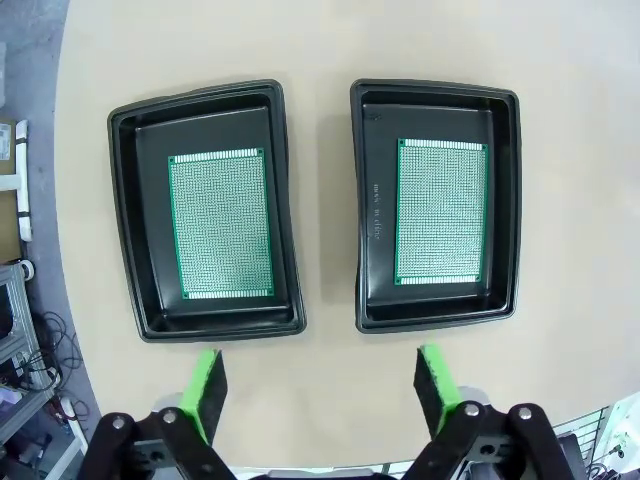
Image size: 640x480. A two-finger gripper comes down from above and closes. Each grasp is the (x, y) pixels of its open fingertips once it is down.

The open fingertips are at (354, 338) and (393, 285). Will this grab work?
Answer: Yes

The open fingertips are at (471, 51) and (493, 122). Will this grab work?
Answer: No

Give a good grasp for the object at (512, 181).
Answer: [[341, 208], [381, 207]]

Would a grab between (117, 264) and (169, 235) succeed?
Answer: Yes

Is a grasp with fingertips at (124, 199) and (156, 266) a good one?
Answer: No

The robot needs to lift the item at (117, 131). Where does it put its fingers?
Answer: [[113, 249], [168, 215]]

